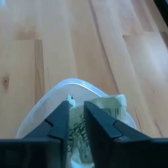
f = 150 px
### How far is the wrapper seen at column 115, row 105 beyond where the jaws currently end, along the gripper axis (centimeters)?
The wrapper seen at column 115, row 105 is 1.5 centimeters ahead.

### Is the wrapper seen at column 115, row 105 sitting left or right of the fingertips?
Hmm, right.

